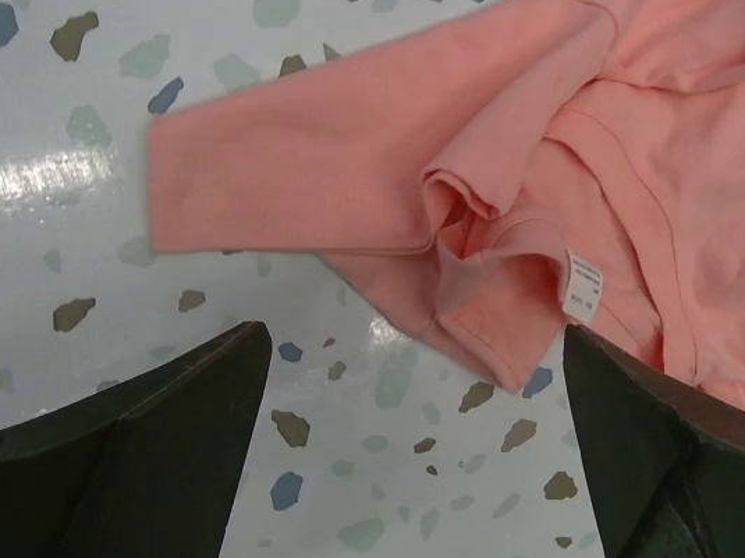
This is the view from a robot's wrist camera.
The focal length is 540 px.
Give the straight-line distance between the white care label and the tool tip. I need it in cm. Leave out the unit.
11.5
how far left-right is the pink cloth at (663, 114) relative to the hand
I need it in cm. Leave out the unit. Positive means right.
11.4
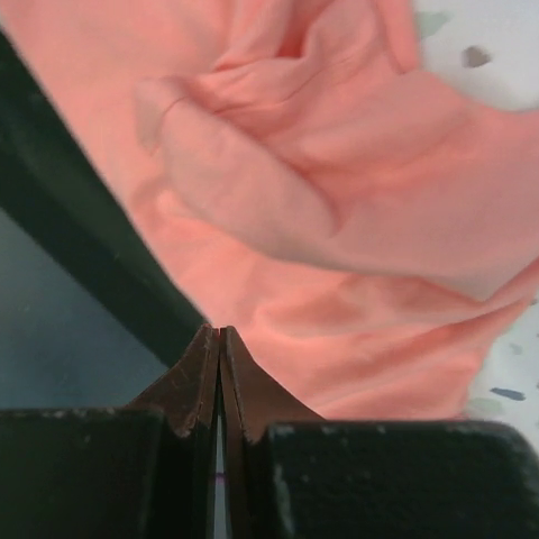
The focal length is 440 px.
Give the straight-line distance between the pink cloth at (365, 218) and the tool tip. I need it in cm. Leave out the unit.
6.6
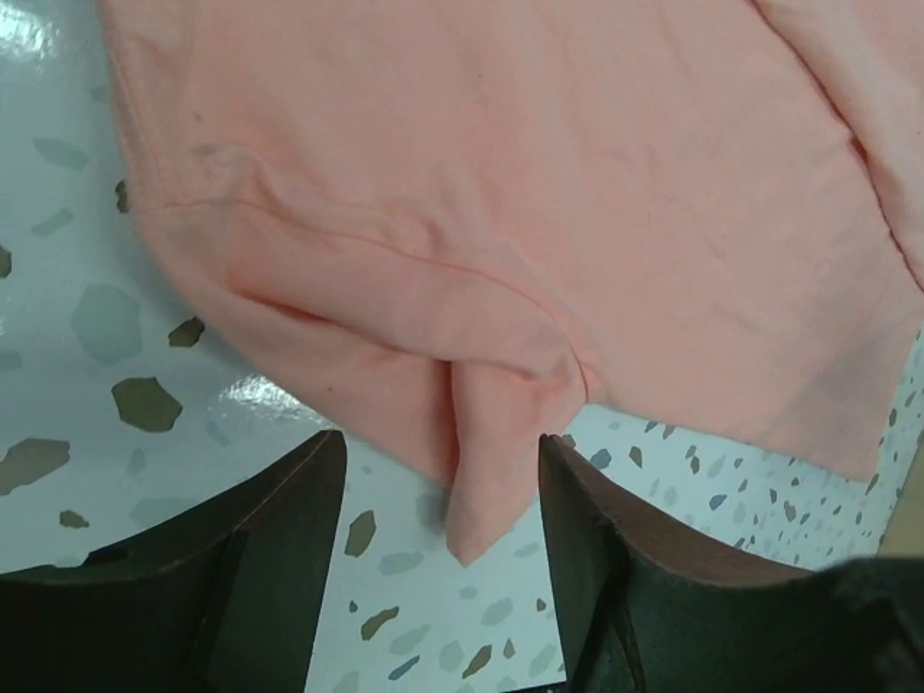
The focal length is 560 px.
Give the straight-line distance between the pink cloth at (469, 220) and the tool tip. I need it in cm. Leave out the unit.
10.2
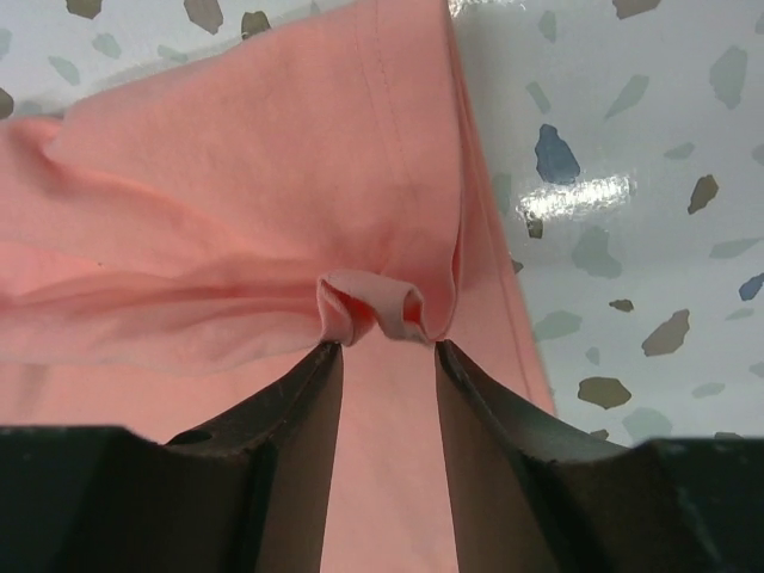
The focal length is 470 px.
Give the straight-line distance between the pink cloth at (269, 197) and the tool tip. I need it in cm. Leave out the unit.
6.7
